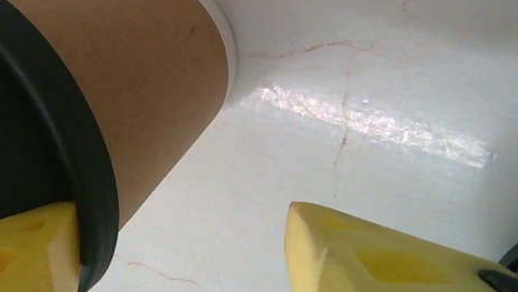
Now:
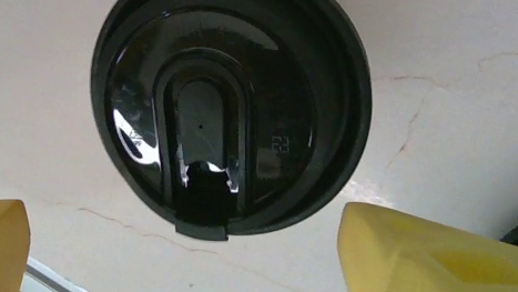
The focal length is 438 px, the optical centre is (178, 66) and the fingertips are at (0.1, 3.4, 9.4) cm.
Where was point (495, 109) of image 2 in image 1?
[447, 67]
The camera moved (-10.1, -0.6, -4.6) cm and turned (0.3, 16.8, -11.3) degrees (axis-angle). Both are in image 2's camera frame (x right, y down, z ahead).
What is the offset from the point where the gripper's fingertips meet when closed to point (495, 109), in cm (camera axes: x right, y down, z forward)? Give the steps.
In image 1: (447, 67)
Lens distortion: small
Without the rotation = (447, 67) rotated by (-0.3, -16.8, 11.3) degrees = (289, 104)
Disparity in x = 289 - 495 = -206 px
Pixels from centre = 289 - 178 = 111 px
Depth = (focal length * move right - pixels from centre * move ahead) / disparity = (438 * (-10.1) - 111 * (-4.6)) / (-206) = (-4423.8 - (-510.6)) / (-206) = -3913.2 / (-206) = 19.0 cm
Right of the camera ~ 13.9 cm
Down from the camera ~ 1.9 cm
Offset = (right, down, depth) - fingertips = (13.9, 1.9, 19.0) - (0.1, 3.4, 9.4) = (13.8, -1.5, 9.6) cm
Between the fingers? no
